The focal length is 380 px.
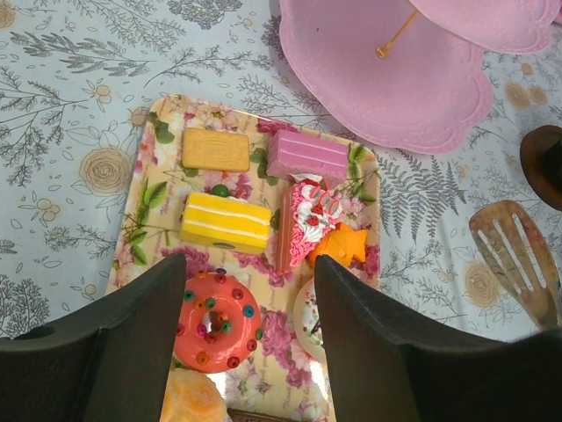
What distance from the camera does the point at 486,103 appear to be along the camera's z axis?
0.433 meters

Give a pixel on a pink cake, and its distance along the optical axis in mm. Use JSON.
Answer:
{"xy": [308, 156], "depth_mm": 320}

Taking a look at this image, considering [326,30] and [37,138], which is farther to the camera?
[326,30]

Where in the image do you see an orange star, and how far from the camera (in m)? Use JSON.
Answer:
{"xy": [343, 245], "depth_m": 0.319}

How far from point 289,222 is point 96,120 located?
6.93 inches

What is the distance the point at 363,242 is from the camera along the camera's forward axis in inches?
13.29

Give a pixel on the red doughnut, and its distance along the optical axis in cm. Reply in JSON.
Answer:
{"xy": [218, 321], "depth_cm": 25.2}

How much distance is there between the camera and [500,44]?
0.312m

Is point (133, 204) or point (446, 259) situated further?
point (446, 259)

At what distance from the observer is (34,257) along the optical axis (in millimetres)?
252

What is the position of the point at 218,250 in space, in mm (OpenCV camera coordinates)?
(-50, 31, 295)

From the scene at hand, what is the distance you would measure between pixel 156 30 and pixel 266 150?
151 mm

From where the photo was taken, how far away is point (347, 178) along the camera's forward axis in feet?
1.186

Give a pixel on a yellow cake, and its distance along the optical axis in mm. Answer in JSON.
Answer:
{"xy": [225, 222], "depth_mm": 275}

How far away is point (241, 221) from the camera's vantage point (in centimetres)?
27.9

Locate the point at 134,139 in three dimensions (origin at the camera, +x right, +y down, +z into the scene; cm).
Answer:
(-12.0, -5.9, 30.2)

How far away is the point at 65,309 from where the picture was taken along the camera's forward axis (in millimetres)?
250

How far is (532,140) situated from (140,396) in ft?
1.705

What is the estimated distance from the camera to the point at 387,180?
15.06 inches

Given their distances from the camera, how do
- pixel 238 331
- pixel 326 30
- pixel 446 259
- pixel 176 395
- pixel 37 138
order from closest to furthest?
1. pixel 176 395
2. pixel 238 331
3. pixel 37 138
4. pixel 446 259
5. pixel 326 30

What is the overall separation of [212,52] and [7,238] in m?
0.236
